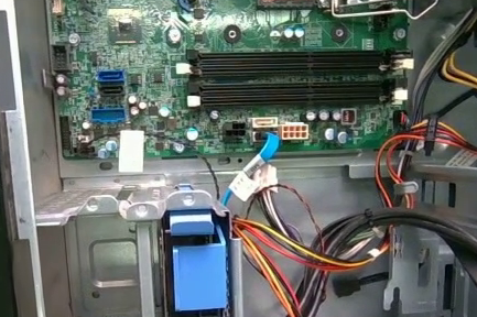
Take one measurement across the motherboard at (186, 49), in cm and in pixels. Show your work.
Actual size ≈ 24.4 cm
Endpoints: (52, 53), (407, 44)
Size in pixels = √((407 − 52)² + (53 − 44)²) = 355 px
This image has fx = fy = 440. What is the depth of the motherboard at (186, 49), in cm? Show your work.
Depth = focal length × actual size ÷ size in pixels = 440 × 24.4 ÷ 355 = 30.2 cm
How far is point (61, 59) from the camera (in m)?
0.281
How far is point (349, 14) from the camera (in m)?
0.293
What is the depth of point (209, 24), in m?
0.291
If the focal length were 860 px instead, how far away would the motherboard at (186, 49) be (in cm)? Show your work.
Depth = focal length × actual size ÷ size in pixels = 860 × 24.4 ÷ 355 = 59.1 cm
